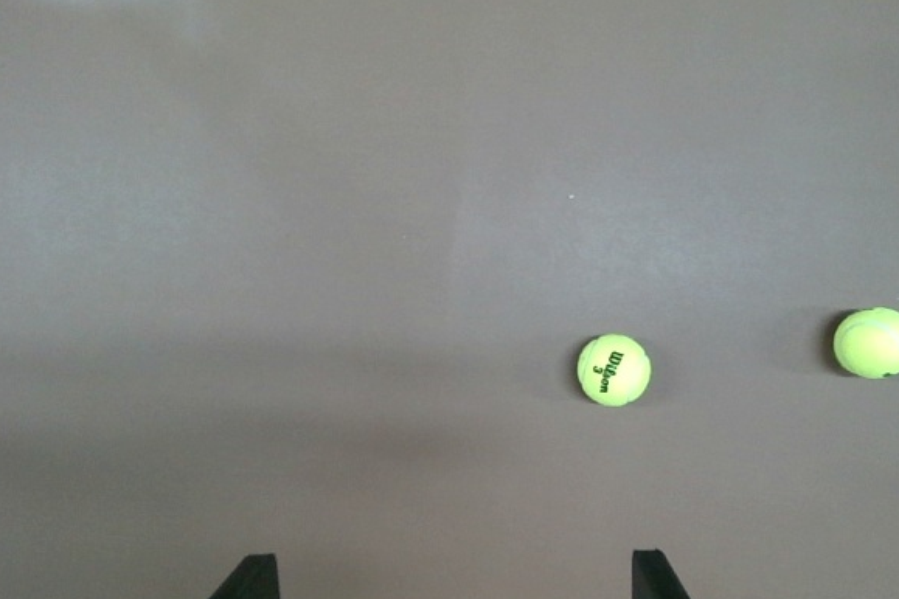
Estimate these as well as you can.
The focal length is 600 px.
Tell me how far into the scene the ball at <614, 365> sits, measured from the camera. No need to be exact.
Approx. 553 mm.
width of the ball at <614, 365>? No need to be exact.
Approx. 66 mm.
